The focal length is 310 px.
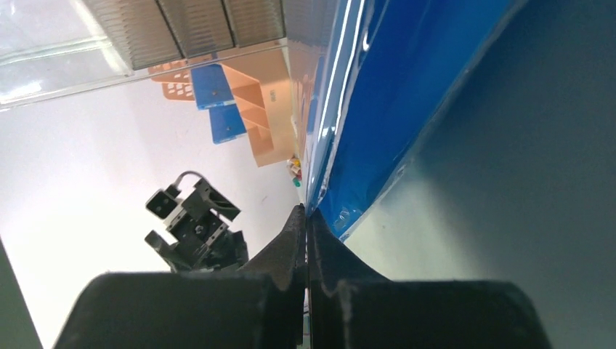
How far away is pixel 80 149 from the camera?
0.984 metres

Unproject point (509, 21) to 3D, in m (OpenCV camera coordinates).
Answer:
(0.044, -0.033, 0.068)

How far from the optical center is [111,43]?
27.5 centimetres

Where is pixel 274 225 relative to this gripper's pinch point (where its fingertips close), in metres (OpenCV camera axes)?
(-0.125, 0.157, 0.937)

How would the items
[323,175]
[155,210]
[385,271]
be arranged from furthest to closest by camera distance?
[155,210]
[385,271]
[323,175]

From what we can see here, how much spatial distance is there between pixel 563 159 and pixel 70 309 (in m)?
1.358

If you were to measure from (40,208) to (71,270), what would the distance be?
0.726ft

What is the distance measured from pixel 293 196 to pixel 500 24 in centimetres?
102.8

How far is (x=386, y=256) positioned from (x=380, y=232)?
15 millimetres

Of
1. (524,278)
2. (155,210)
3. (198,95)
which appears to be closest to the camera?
(524,278)

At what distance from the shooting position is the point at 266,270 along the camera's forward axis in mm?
75

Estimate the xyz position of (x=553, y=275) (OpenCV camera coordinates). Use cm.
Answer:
(5.5, 2.3, 7.0)

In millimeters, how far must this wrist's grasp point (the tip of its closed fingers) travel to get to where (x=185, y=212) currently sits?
453

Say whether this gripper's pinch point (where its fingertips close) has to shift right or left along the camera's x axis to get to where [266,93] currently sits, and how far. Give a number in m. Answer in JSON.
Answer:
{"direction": "left", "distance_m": 0.062}

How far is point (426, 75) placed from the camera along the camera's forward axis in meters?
0.093

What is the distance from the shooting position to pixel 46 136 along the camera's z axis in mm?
968

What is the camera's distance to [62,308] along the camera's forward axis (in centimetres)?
102.2

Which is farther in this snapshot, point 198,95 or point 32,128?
point 32,128

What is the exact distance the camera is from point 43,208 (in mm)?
987

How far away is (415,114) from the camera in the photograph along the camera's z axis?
106mm

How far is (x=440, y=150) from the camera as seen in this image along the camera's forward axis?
4.14 inches

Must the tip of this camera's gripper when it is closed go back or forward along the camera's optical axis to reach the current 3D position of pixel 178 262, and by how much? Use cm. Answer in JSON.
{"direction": "forward", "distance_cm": 31.7}

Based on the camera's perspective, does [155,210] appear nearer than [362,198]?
No

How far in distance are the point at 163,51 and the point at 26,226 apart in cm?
107.6

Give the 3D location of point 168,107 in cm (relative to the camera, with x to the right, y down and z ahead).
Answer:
(-45.8, -21.5, 100.7)

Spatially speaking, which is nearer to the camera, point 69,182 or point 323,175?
point 323,175

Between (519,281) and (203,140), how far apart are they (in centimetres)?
104.2
